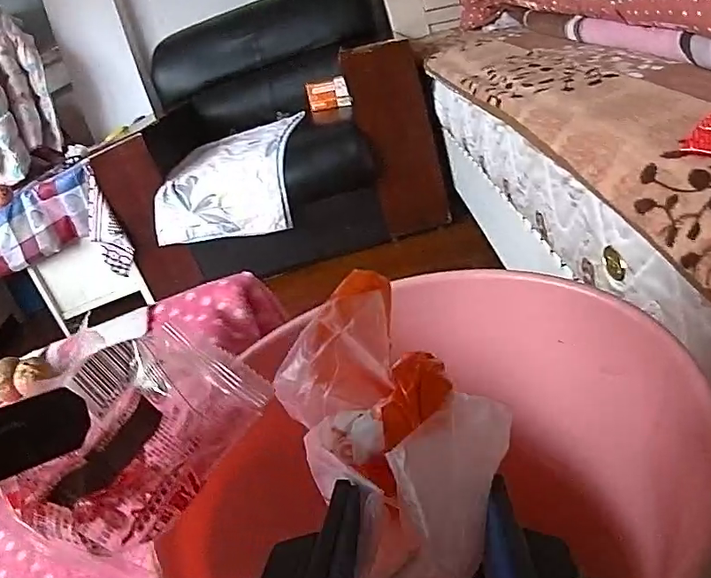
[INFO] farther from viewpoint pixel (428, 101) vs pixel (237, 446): Pixel (428, 101).
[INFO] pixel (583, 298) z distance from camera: 235 mm.
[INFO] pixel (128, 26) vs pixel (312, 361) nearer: Pixel (312, 361).
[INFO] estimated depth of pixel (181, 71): 1768 mm.
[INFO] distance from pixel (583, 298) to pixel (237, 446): 179 mm.
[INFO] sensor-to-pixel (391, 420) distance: 120 mm.
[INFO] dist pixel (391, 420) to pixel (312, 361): 24 mm.
